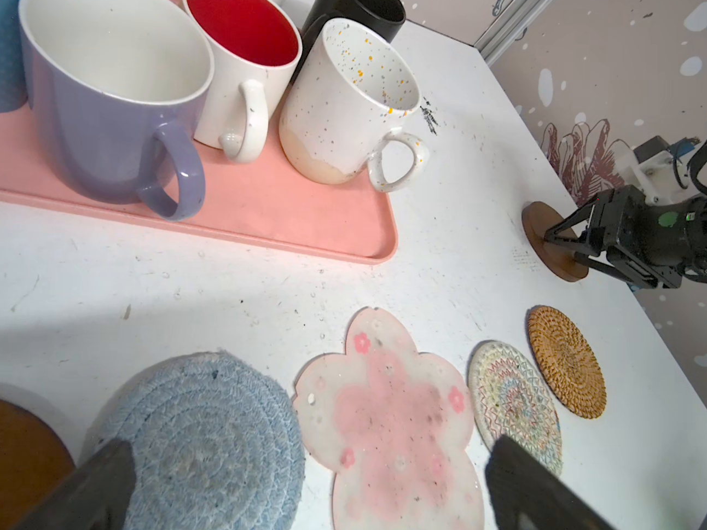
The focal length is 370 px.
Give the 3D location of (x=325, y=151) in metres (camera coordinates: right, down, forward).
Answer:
(-0.024, -0.083, 0.283)

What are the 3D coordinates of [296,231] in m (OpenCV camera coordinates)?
(-0.047, -0.025, 0.286)

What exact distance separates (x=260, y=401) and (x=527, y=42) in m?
0.815

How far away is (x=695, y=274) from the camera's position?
426 mm

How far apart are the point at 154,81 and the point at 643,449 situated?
1.811ft

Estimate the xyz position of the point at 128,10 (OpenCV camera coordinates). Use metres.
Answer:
(-0.127, -0.134, 0.186)

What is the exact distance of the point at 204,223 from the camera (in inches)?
9.53

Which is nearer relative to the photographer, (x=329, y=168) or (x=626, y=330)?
(x=329, y=168)

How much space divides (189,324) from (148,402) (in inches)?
1.82

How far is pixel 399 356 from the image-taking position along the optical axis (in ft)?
0.967

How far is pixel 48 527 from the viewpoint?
62mm

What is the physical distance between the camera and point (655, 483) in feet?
1.366

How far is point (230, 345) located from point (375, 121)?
0.172 meters

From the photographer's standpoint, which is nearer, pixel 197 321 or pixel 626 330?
pixel 197 321

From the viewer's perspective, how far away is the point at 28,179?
0.188 metres

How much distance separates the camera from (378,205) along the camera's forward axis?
13.93 inches

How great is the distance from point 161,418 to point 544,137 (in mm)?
779

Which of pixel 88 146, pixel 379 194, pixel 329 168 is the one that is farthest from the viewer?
pixel 379 194

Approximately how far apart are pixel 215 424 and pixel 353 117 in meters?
0.201

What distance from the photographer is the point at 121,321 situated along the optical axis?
0.191m

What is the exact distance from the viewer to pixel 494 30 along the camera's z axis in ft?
2.496

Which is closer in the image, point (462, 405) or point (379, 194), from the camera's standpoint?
point (462, 405)

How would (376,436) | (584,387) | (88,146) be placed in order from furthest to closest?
(584,387) > (376,436) > (88,146)
